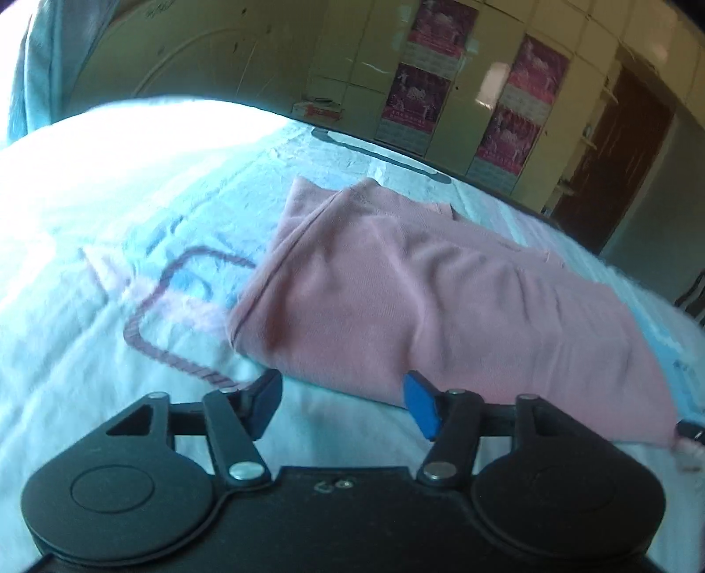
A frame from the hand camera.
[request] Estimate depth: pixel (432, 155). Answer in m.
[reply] 2.30 m.
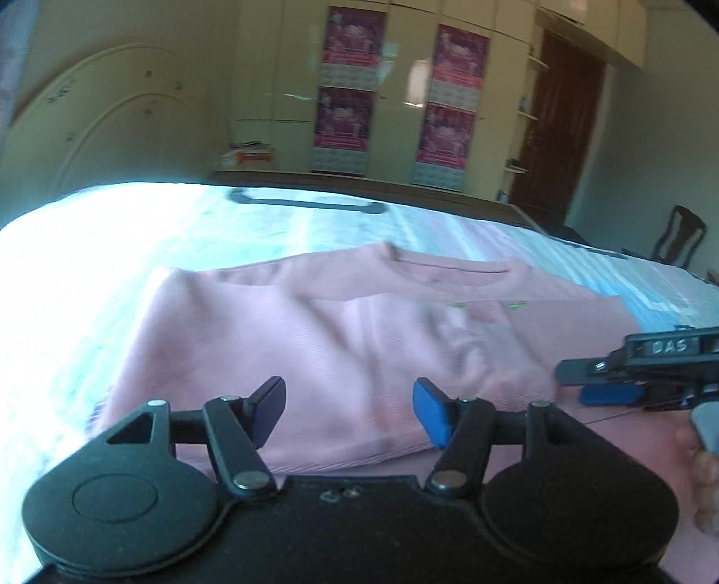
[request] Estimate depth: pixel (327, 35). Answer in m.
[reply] 1.75 m.
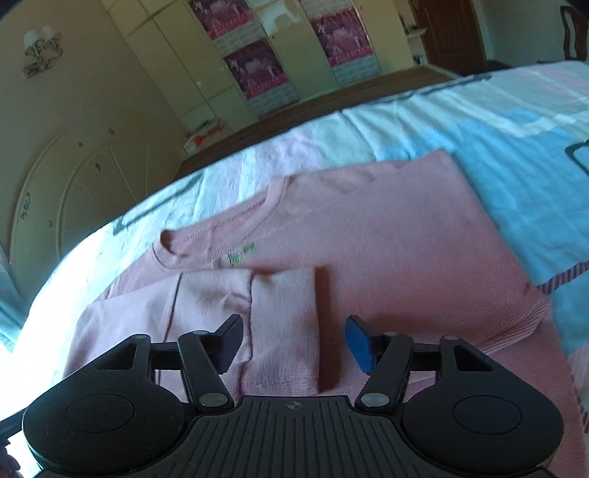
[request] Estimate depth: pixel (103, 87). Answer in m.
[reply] 1.22 m.
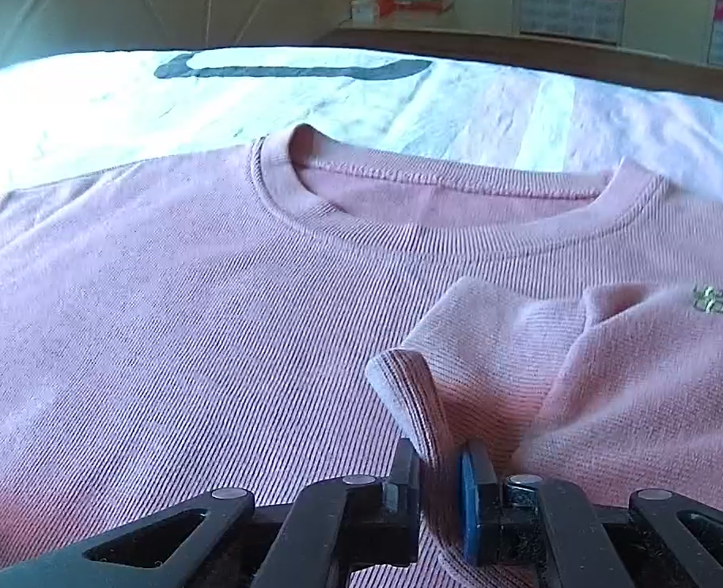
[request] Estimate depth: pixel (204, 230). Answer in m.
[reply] 0.28 m.
